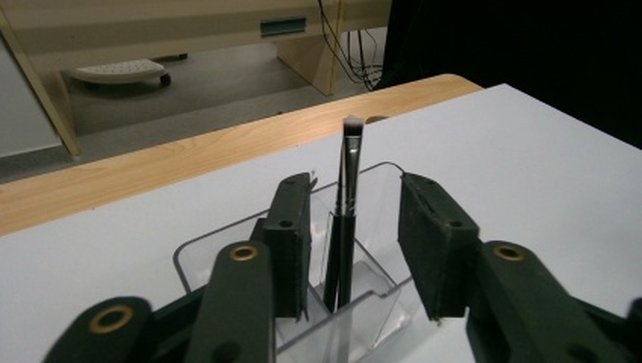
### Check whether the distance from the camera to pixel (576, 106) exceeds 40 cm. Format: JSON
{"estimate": true}

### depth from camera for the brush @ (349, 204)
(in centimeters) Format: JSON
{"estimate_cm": 16.9}

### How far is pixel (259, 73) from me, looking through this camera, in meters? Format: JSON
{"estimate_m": 1.876}

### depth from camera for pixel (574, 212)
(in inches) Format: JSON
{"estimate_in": 12.8}

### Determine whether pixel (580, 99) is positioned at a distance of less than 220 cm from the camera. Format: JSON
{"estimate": true}

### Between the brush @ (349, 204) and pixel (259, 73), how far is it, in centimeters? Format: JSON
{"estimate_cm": 185.7}

